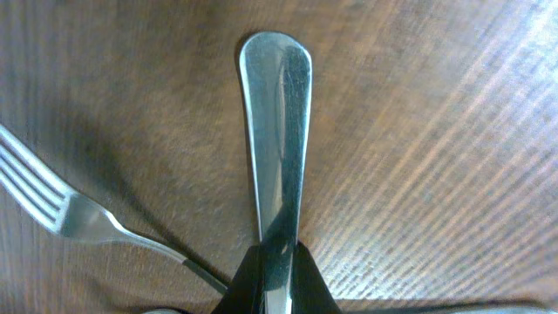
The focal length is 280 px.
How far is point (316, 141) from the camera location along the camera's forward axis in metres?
0.079

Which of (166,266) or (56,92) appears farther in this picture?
(166,266)

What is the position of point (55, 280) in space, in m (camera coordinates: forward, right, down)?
(0.137, -0.108, 0.061)

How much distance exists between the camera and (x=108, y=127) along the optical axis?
0.304 feet

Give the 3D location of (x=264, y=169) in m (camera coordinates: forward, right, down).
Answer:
(0.086, -0.004, 0.004)

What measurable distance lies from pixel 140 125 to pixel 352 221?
2.88 inches

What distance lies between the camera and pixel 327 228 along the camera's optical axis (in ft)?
0.296

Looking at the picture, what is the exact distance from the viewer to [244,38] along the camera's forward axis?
0.072m

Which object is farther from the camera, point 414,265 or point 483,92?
point 414,265

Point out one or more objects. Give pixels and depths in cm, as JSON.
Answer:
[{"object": "fork", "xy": [51, 205], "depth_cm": 11.1}]

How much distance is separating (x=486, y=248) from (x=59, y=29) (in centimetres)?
14.0

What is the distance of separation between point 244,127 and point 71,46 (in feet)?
0.189

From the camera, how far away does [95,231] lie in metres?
0.114

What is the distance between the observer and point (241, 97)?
0.079 meters

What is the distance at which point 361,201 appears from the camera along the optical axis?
3.29 inches

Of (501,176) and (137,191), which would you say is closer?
(501,176)

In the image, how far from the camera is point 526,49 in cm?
6.0

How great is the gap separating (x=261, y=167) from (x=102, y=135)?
0.056 m
